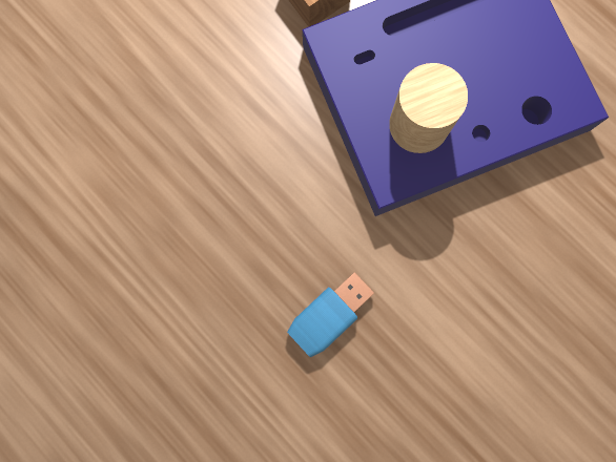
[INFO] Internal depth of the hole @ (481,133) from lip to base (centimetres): 0.6 cm
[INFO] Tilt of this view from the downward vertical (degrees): 8 deg
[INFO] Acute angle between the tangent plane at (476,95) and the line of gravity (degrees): 90 deg
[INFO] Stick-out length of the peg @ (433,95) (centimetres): 3.7 cm
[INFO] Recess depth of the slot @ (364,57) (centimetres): 0.7 cm
